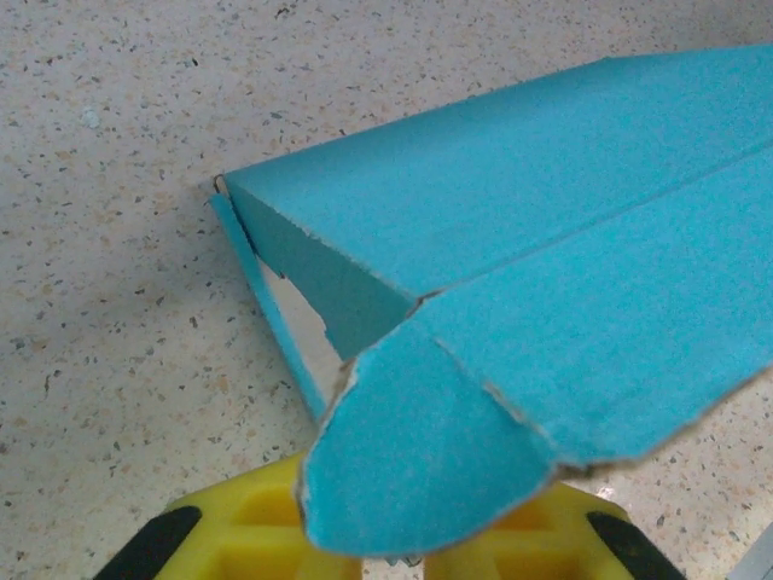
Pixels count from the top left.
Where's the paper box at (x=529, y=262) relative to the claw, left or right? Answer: right
